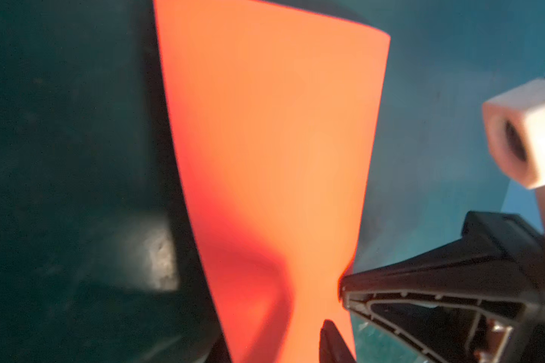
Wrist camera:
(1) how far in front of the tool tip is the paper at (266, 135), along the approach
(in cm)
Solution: 1.7cm
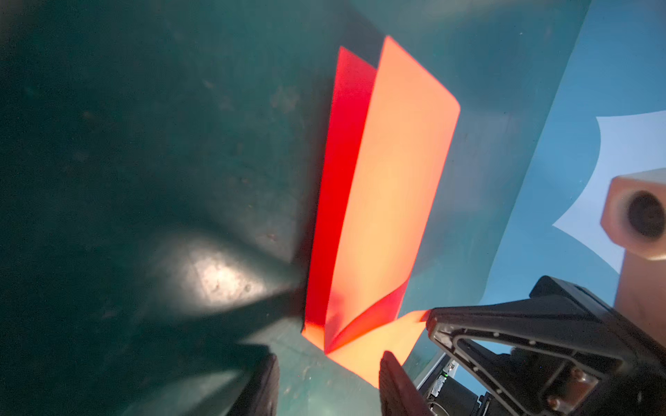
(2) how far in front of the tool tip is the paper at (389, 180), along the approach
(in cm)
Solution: 3.7cm
